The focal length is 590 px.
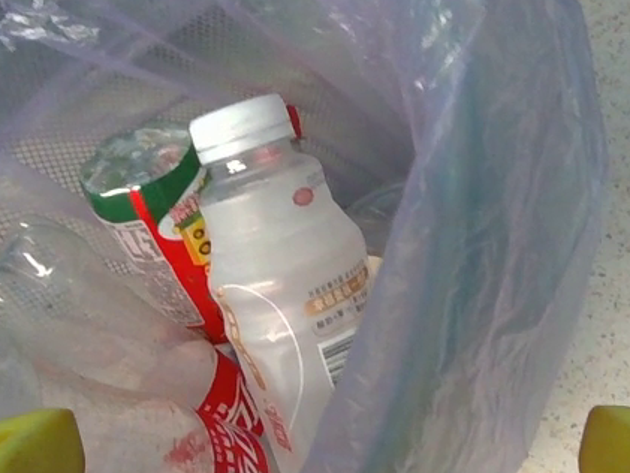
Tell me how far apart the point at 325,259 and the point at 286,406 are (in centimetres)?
6.3

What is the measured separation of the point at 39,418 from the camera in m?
0.085

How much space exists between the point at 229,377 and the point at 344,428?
0.771 ft

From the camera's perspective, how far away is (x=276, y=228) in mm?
221

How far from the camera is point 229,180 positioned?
0.229 m

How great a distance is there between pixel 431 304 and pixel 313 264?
0.139m

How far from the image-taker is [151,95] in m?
0.284

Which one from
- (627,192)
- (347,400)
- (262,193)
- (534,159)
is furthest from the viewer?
(627,192)

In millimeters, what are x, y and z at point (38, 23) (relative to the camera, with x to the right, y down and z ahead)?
(-115, -89, 240)

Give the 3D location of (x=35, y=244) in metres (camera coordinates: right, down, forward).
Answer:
(-0.118, 0.003, 0.247)

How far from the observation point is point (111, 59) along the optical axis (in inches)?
10.29

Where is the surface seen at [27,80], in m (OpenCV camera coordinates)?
(-0.127, -0.069, 0.257)

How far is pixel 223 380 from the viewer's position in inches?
11.87

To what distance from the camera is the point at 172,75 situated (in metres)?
0.276

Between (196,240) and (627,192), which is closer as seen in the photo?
(196,240)

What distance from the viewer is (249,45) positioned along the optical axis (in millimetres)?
251

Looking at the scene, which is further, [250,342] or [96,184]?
[96,184]

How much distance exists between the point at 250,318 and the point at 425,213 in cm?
15.4

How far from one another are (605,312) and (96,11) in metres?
0.309

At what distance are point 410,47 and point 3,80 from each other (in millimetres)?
219

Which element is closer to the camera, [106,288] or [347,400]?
[347,400]

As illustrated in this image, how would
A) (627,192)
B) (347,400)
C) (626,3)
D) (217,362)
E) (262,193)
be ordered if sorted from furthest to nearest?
1. (626,3)
2. (627,192)
3. (217,362)
4. (262,193)
5. (347,400)

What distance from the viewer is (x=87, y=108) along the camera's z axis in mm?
280
